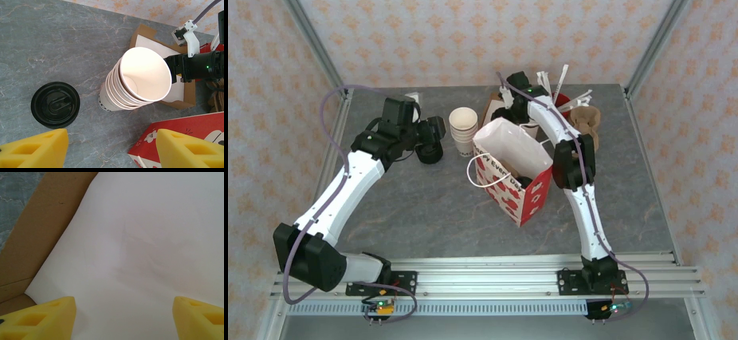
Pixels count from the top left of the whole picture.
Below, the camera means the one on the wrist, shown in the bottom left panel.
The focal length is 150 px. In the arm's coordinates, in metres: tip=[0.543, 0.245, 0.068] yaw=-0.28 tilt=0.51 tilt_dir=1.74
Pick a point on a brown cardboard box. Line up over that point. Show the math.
Brown cardboard box: at (49, 214)
Going straight down, the gripper lands at: (131, 292)
Gap right in the picture: about -0.055 m
Gap up in the picture: about 0.059 m
Picture right, in the arm's axes = (cos(yaw), sin(yaw)) = (cos(-0.28), sin(-0.28)) = (0.961, -0.276)
Picture up, in the arm's axes = (-sin(yaw), cos(yaw)) = (0.276, 0.961)
Move = gap right * picture right + gap up * picture up = -0.055 * (0.961, -0.276) + 0.059 * (0.276, 0.961) = (-0.037, 0.072) m
Target = tip + move = (0.543, 0.245) + (-0.037, 0.072) = (0.506, 0.317) m
Distance to move = sqrt((-0.037)^2 + 0.072^2) = 0.081 m
Lined up already (within 0.02 m)? 0.081 >= 0.02, so no
